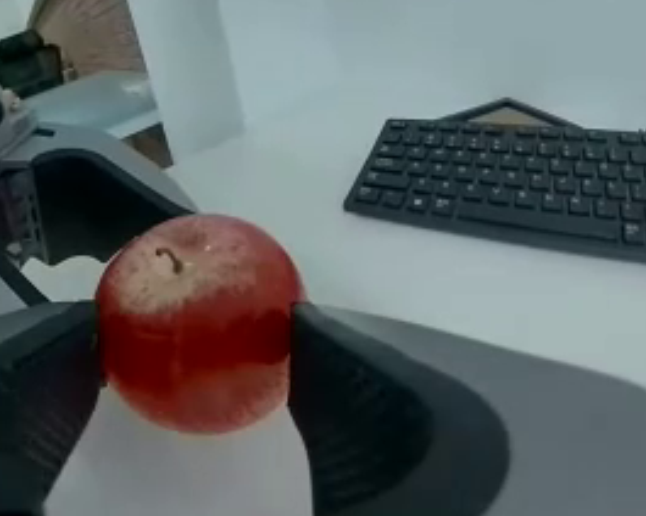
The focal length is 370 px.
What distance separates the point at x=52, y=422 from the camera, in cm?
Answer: 7.5
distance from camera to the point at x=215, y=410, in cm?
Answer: 11.0
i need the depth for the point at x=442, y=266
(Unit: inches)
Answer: 11.1
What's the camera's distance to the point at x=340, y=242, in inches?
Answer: 12.3
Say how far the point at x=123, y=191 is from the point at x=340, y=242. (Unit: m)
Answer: 0.183
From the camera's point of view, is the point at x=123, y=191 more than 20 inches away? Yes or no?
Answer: No.
